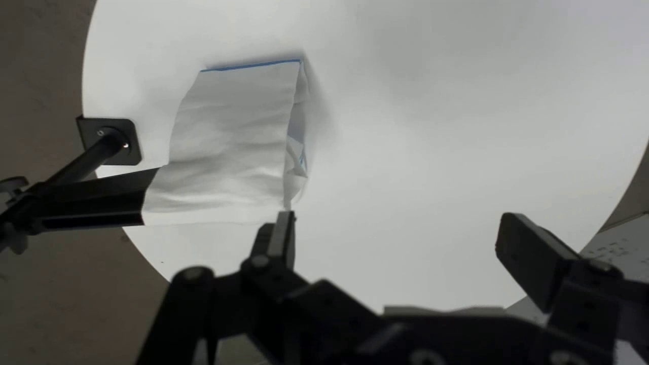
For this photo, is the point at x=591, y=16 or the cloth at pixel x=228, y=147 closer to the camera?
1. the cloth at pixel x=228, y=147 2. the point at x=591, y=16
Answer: 1
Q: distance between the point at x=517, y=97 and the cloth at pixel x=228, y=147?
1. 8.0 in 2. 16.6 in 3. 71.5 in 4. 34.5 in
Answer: 2
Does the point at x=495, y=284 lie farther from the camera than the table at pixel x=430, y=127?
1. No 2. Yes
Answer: 2
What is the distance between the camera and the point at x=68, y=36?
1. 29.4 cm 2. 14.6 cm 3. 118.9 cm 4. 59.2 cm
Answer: 3
